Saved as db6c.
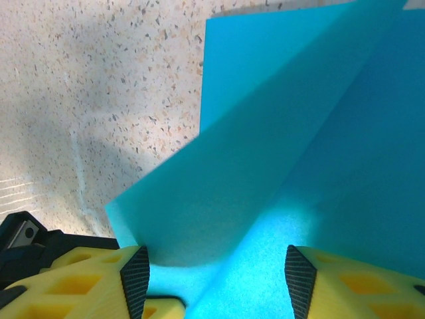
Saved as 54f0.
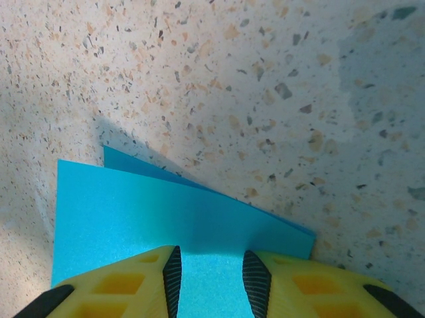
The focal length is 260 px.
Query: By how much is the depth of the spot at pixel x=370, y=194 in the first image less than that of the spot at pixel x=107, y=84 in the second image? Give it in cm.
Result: 2.2 cm
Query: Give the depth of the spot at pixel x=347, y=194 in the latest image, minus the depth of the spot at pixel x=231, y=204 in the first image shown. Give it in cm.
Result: -3.3 cm
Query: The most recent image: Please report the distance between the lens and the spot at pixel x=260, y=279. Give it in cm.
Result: 7.8 cm
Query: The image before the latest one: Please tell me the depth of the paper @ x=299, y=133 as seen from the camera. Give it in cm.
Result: 9.0 cm
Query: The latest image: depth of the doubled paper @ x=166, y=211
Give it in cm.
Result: 10.5 cm
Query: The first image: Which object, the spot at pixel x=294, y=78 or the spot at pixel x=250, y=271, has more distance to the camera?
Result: The spot at pixel x=250, y=271
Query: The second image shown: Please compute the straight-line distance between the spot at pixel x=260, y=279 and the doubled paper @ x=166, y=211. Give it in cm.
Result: 4.5 cm
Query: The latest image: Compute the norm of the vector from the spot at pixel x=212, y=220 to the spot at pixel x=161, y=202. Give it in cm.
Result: 2.4 cm
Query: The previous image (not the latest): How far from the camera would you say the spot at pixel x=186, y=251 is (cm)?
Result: 10.5 cm
